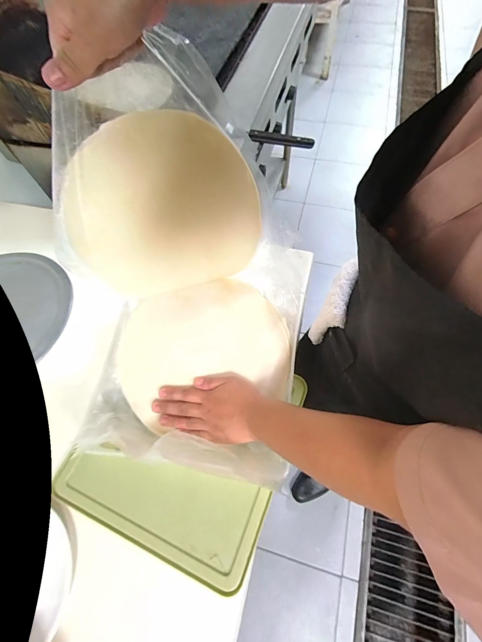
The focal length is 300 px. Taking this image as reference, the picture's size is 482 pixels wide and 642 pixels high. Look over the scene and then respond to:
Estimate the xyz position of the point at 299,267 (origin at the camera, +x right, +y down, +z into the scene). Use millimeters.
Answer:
(118, -108, 594)

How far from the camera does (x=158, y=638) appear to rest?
41.1cm

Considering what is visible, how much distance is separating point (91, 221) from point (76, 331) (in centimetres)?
24.8

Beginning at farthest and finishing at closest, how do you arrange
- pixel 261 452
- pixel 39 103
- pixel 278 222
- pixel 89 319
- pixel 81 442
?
pixel 278 222, pixel 39 103, pixel 89 319, pixel 261 452, pixel 81 442

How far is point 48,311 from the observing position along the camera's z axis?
1.881 feet

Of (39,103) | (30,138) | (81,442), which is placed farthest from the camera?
(30,138)

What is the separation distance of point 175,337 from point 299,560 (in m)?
0.985

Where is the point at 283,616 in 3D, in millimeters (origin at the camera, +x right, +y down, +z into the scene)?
(135, 936, 940)

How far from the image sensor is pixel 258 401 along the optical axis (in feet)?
1.319

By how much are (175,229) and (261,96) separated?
1.615ft

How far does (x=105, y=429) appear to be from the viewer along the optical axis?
402 millimetres

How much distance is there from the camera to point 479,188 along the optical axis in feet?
0.472

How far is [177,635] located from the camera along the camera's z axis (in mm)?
410

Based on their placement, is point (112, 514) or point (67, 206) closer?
point (67, 206)

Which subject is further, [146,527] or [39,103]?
[39,103]

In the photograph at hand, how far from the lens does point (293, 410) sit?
349mm

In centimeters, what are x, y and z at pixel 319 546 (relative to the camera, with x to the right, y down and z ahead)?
(26.9, 77.3, 101.6)

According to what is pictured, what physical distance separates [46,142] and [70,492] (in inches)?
29.33

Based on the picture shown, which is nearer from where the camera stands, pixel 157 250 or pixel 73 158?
pixel 73 158

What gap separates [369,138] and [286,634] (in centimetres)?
261.2

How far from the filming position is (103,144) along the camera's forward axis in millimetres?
295

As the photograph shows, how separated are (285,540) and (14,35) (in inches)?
64.16

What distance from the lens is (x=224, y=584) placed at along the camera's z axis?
0.373 metres
